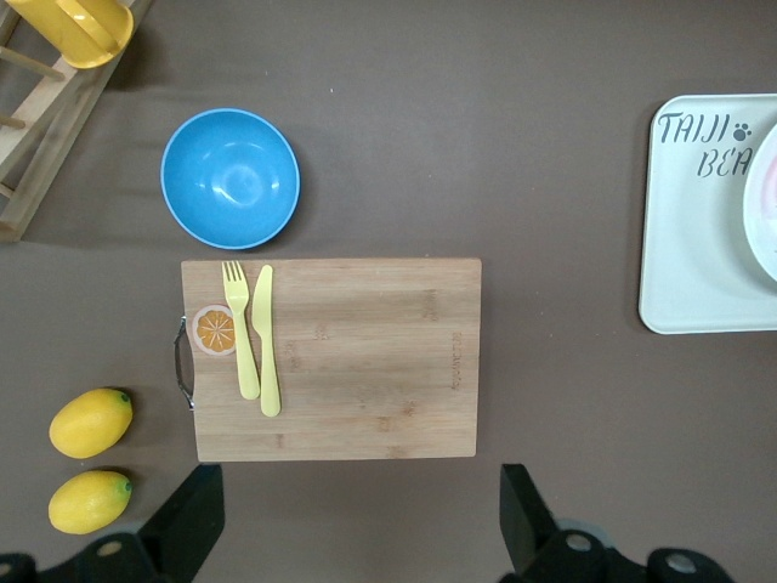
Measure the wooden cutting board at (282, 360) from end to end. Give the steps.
True span ~ 34.7 cm
Edge pixels: (176, 362), (478, 357)
Span in the image = sqrt((478 - 176)**2 + (362 - 357)**2) = 302 px
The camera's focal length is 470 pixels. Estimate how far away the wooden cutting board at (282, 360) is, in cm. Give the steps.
Depth = focal length * true span / span in the image = 470 * 34.7 / 302 = 54.0 cm
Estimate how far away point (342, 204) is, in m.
0.517
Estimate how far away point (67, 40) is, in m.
0.398
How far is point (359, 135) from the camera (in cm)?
50.5
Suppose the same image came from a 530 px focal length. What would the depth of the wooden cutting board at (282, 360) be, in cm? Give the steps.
Depth = focal length * true span / span in the image = 530 * 34.7 / 302 = 60.9 cm
